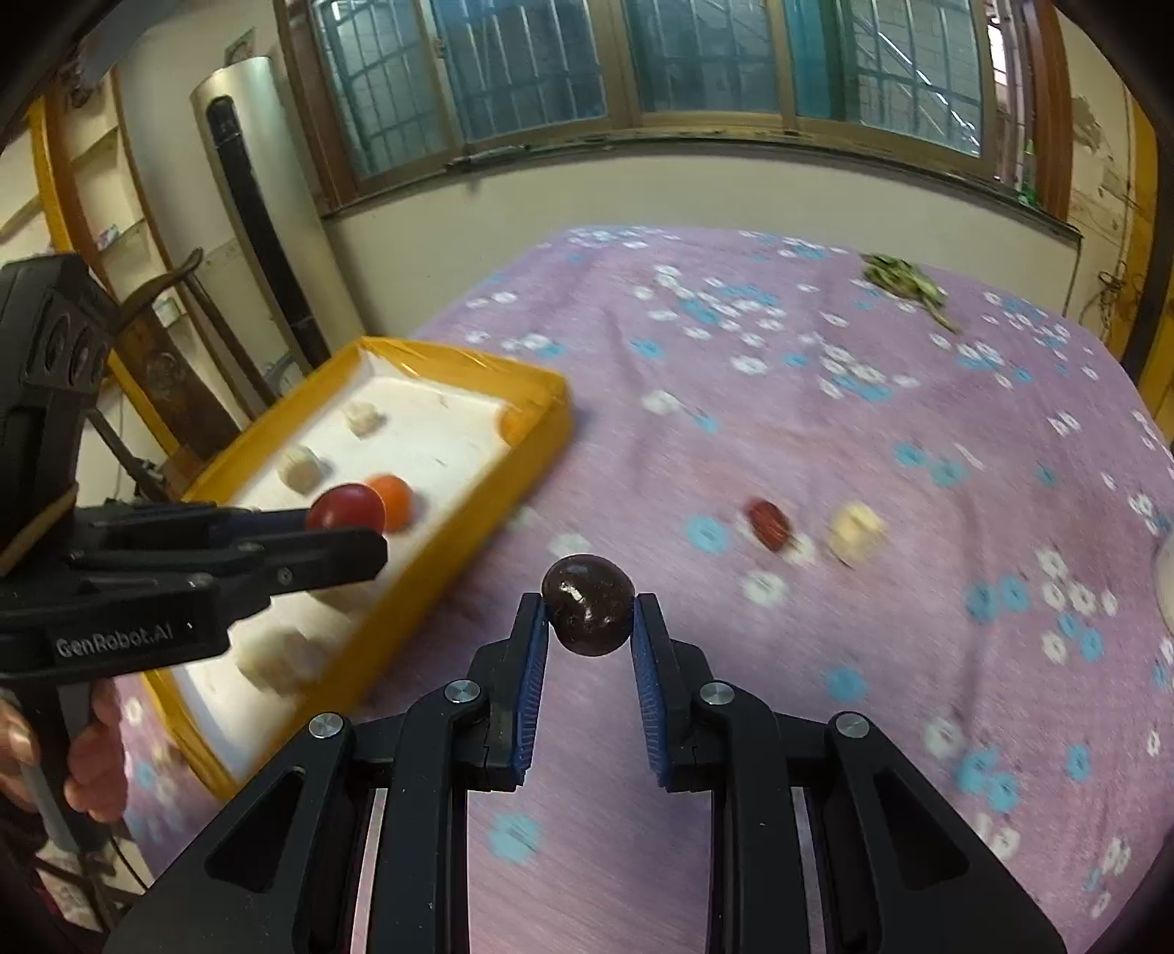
Input: If a pointer moved straight across the picture from right to left, would it pass the dark brown round fruit near <588, 594> before the orange near <393, 492>?
Output: yes
Input: After mirroring the image left-to-right, is the orange near <393, 492> on the right or left side?
Output: right
